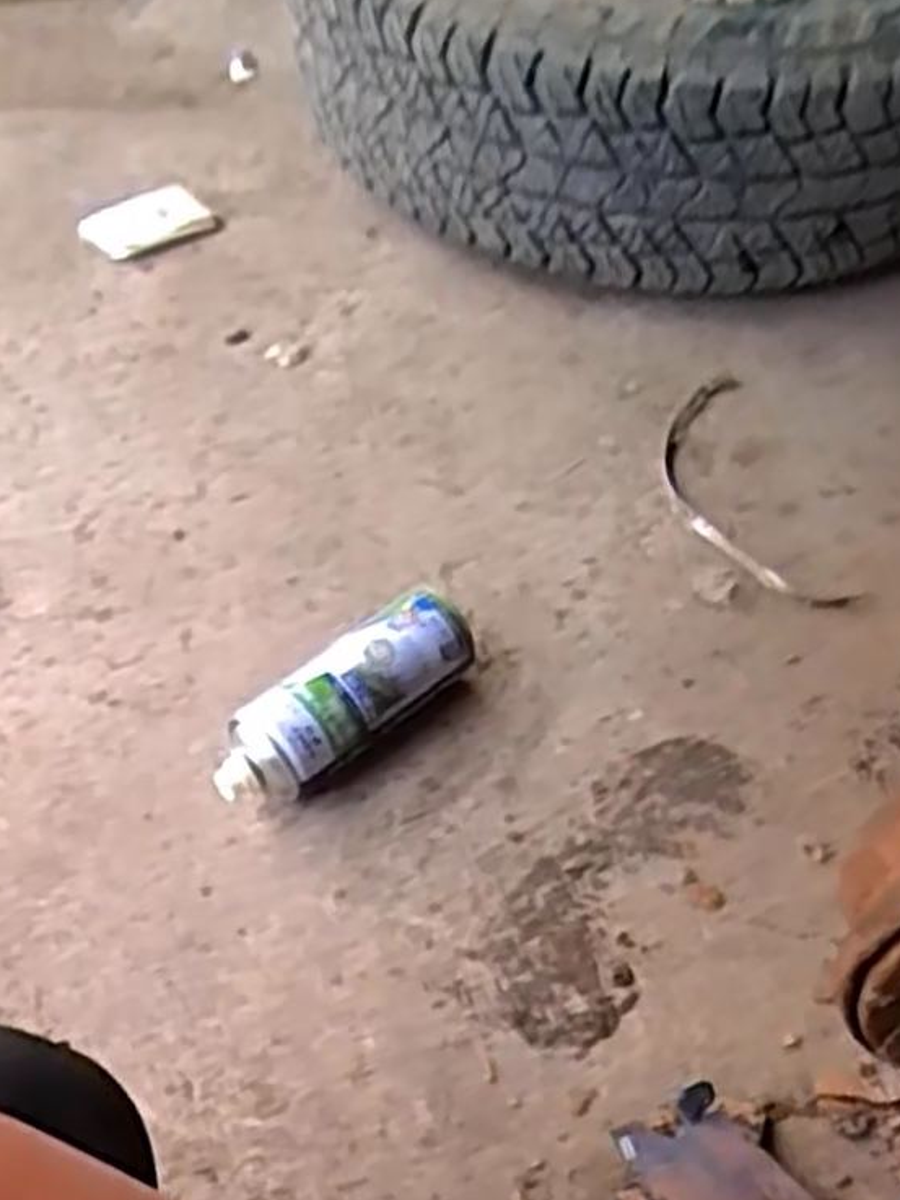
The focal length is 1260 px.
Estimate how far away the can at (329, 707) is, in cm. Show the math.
Endpoints: (217, 791), (463, 615)
True size ≈ 19.5 cm
Apparent size = √((463 - 217)² + (791 - 615)²) = 302 px
Distance from the camera = focal length × true size / apparent size = 1260 × 19.5 / 302 = 81.4 cm
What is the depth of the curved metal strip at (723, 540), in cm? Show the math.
Endpoints: (710, 378), (840, 610)
True size ≈ 21.1 cm
Apparent size = √((840 - 710)² + (610 - 378)²) = 266 px
Distance from the camera = focal length × true size / apparent size = 1260 × 21.1 / 266 = 99.9 cm
